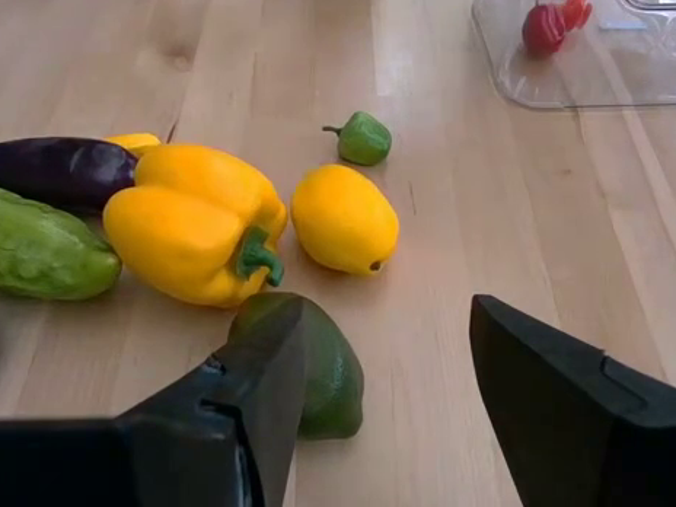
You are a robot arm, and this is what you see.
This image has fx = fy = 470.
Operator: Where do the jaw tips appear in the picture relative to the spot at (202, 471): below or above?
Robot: Above.
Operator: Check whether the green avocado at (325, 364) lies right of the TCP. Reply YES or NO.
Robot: NO.
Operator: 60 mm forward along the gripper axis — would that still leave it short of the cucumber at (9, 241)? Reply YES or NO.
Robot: YES.
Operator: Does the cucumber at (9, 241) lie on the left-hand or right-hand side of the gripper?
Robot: left
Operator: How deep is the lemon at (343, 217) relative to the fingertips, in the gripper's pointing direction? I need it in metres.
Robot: 0.135
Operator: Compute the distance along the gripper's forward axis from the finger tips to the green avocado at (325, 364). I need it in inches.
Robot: 2.8
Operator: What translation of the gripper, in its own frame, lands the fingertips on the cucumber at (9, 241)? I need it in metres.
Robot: left: 0.173, then down: 0.023, then forward: 0.121
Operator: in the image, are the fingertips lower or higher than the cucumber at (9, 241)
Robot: Lower.
